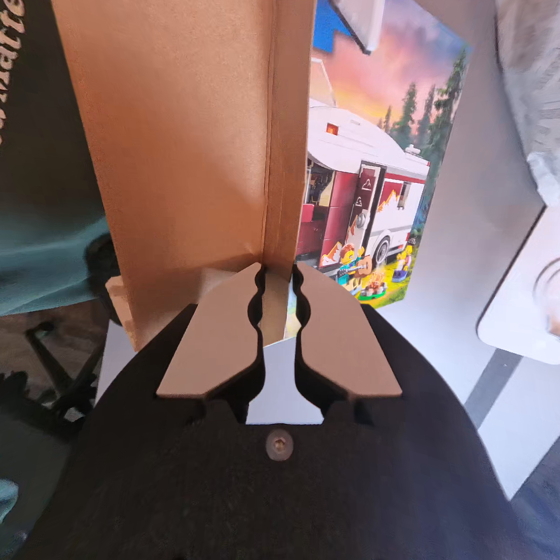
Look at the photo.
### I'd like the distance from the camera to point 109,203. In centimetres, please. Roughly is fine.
10 cm.

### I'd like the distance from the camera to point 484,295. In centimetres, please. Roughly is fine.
34 cm.

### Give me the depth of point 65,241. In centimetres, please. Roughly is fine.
25 cm.

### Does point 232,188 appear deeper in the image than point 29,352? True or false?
False.

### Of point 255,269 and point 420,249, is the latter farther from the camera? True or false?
True.

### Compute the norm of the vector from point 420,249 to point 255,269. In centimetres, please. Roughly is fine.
29 cm.

